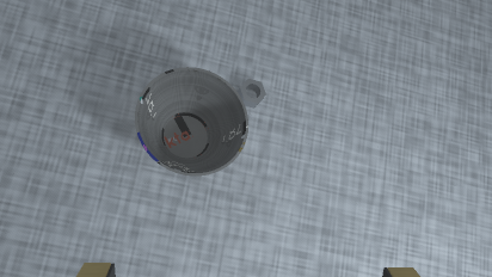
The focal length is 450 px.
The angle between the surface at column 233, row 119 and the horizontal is 61 deg.
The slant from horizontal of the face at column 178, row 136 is 0 deg.
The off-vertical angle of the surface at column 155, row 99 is 29 deg.
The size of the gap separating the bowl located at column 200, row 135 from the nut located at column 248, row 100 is 4 cm.
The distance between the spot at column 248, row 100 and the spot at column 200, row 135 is 6 cm.
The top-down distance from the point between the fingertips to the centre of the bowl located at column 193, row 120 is 15 cm.
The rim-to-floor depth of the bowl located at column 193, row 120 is 5 cm.
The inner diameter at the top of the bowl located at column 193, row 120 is 10 cm.
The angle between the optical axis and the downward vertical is 24 deg.
